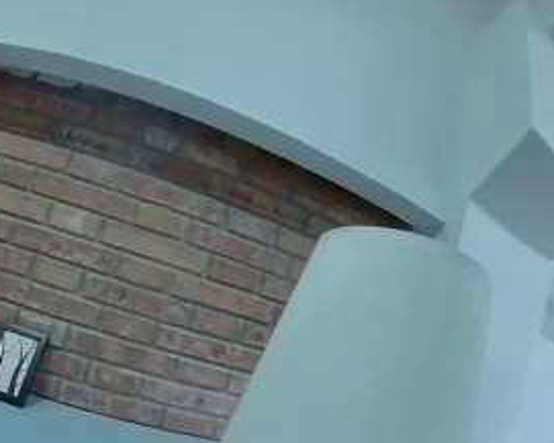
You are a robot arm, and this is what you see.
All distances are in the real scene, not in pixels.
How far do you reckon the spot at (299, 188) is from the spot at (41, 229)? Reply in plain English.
roughly 23.3 inches
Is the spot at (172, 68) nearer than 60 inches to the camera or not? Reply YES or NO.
YES
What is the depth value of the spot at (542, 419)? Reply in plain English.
About 34.5 inches.
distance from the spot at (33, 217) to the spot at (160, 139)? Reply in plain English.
roughly 12.8 inches
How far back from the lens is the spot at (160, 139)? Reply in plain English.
28.0 inches or so.
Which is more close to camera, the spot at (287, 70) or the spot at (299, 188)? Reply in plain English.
Going with the spot at (287, 70).
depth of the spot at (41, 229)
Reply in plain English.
Approximately 23.7 inches.
